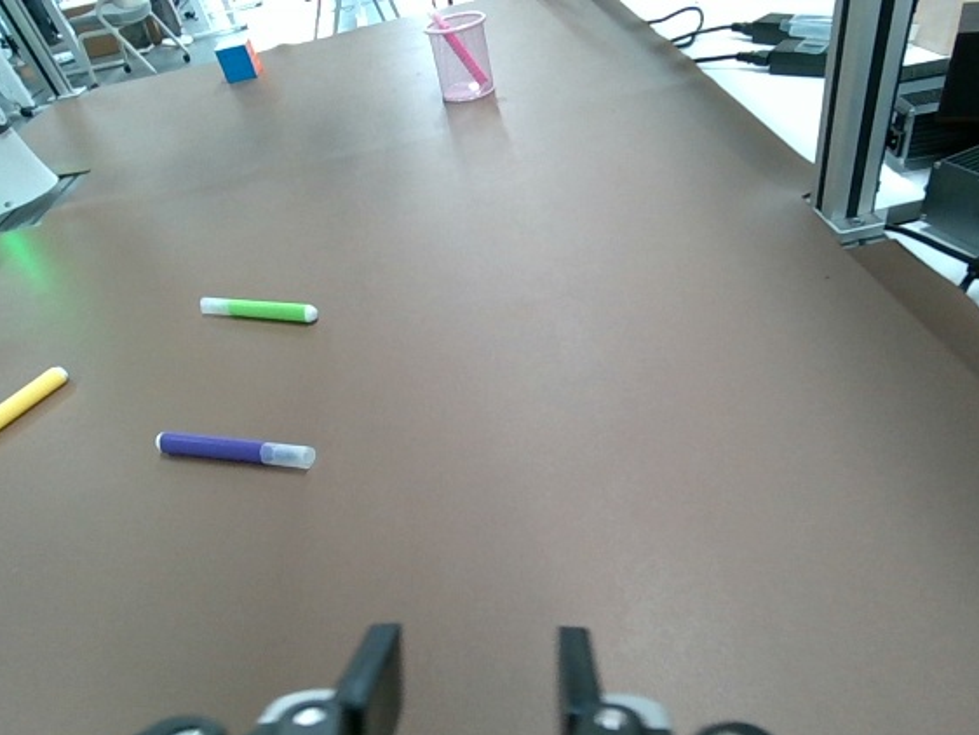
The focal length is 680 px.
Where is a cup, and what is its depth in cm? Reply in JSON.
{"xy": [459, 42], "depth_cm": 93.6}
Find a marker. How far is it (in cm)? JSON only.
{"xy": [192, 445], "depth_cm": 48.3}
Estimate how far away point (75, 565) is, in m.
0.429
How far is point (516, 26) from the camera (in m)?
1.259
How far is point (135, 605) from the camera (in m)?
0.397
